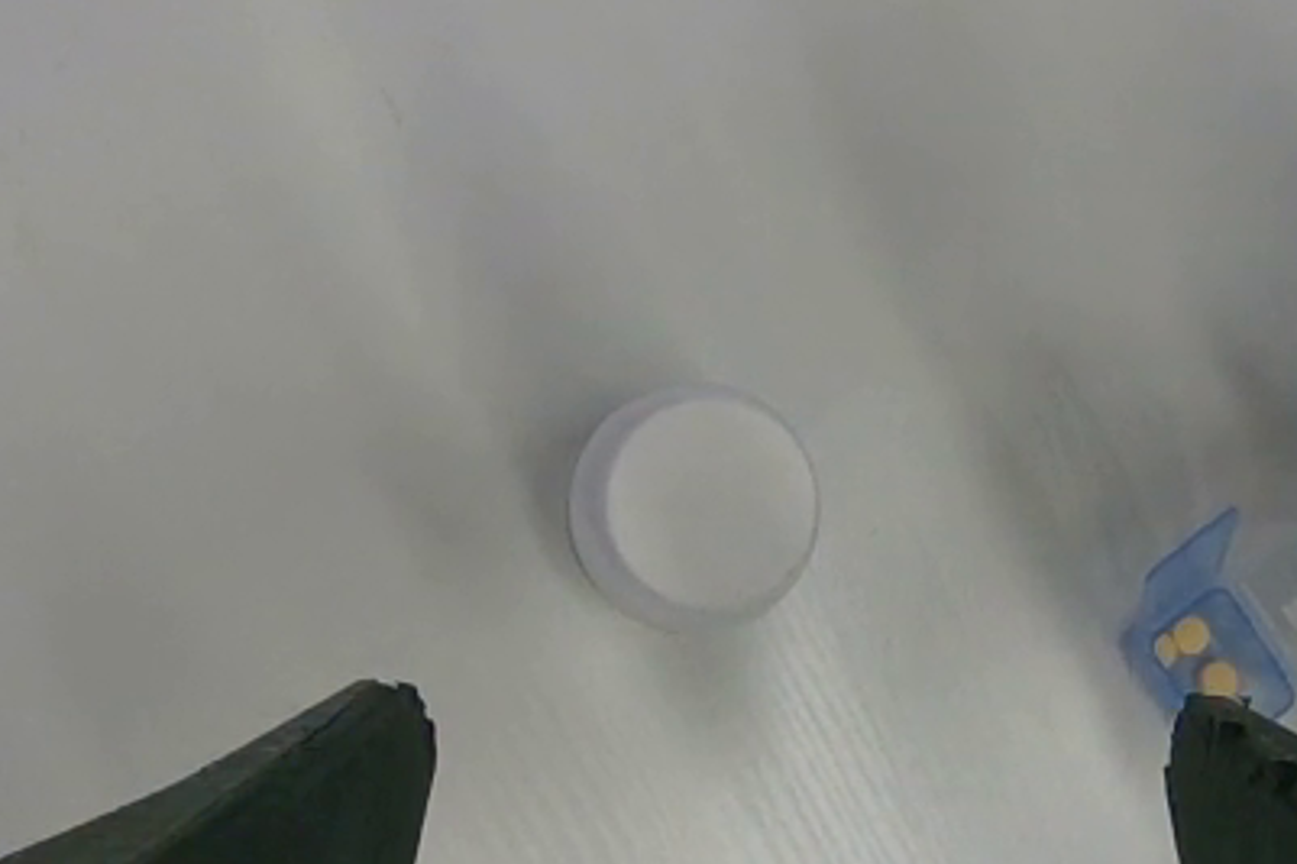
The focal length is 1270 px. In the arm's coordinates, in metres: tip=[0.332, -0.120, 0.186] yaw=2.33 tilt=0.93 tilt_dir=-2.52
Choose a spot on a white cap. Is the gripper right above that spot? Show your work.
White cap: pixel (697, 506)
Where the gripper would land: (676, 660)
Error right in the picture: about -0.004 m
Error up in the picture: about 0.031 m
Picture right, in the arm's axes = (cos(yaw), sin(yaw)) = (cos(2.33), sin(2.33)) = (-0.688, 0.725)
Picture up, in the arm's axes = (-sin(yaw), cos(yaw)) = (-0.725, -0.688)
Move = error right * picture right + error up * picture up = -0.004 * (-0.688, 0.725) + 0.031 * (-0.725, -0.688) = (-0.020, -0.024) m
New position = tip + move = (0.332, -0.120) + (-0.020, -0.024) = (0.312, -0.144) m
Distance to move = sqrt((-0.020)^2 + (-0.024)^2) = 0.031 m
Lined up (within 0.02 m)? 0.031 >= 0.02, so no
